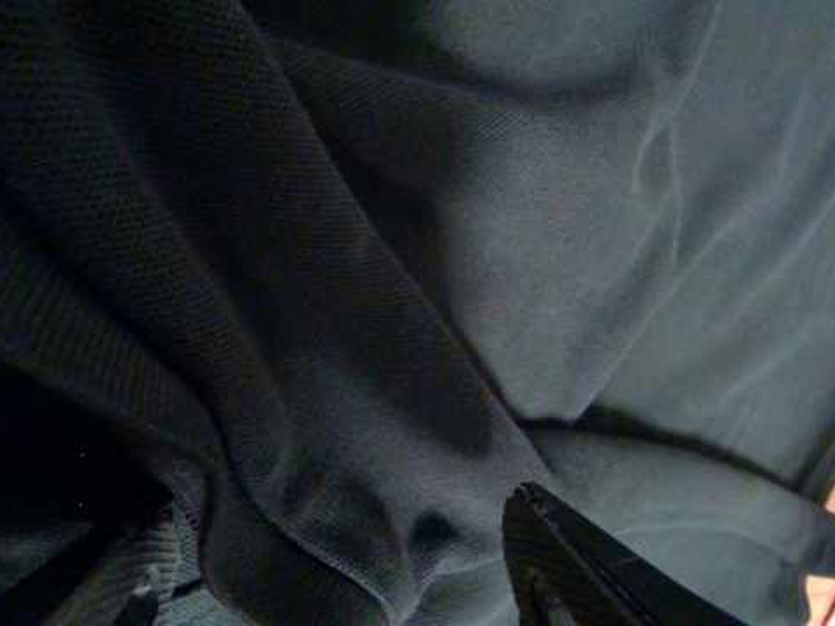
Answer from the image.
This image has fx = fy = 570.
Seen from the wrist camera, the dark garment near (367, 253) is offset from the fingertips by 0.5 cm to the right.
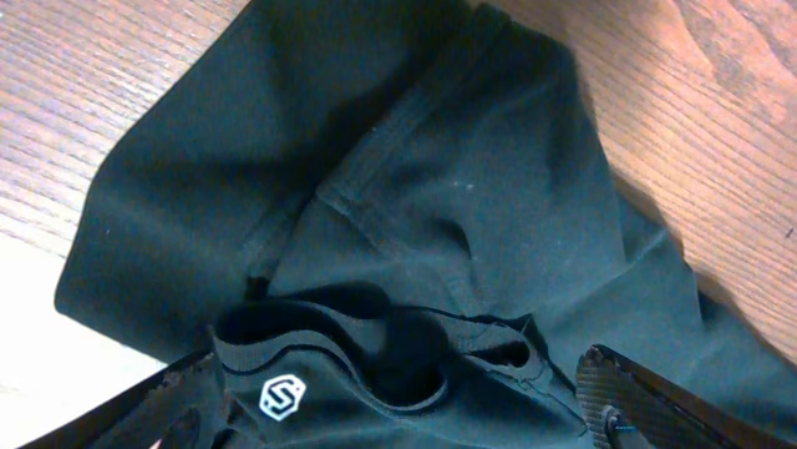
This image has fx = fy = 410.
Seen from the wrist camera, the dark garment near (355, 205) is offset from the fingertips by 1.7 cm to the left.
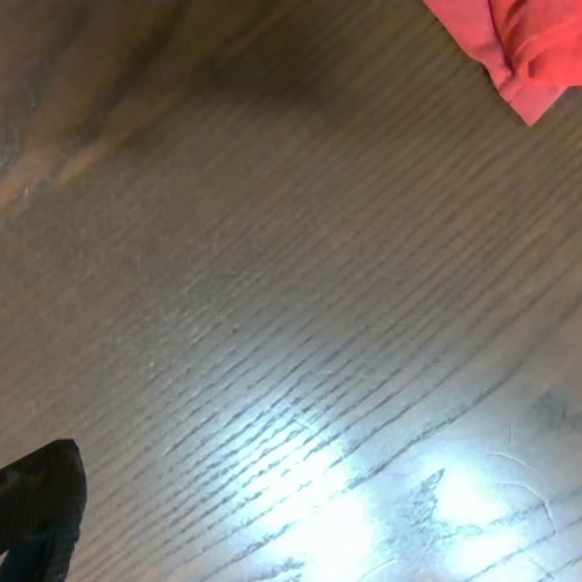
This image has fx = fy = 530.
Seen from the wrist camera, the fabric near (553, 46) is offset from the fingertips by 7.6 cm to the right.
